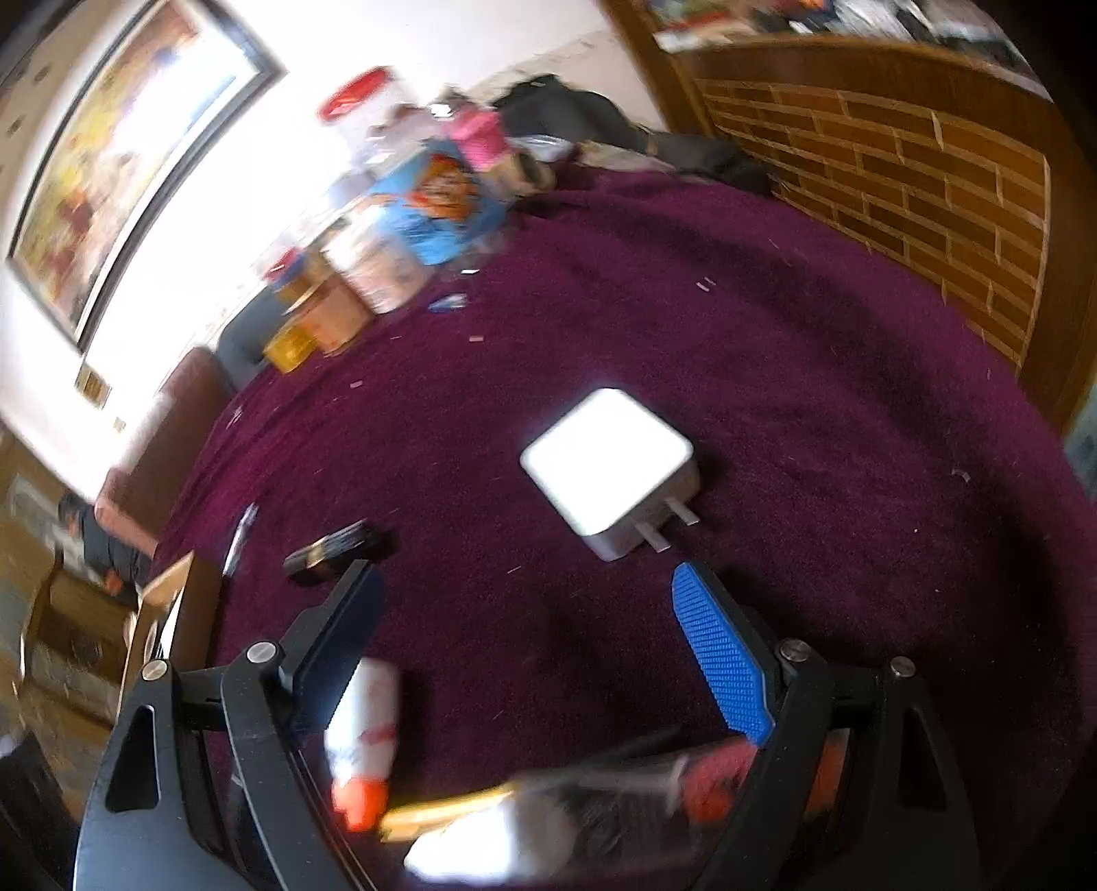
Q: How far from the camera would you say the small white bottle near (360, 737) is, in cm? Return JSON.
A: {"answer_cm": 12.7}
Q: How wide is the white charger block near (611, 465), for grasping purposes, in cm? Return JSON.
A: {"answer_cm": 4.8}
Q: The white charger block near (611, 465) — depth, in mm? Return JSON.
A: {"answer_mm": 143}
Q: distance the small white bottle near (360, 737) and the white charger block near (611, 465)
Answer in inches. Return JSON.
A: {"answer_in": 5.6}
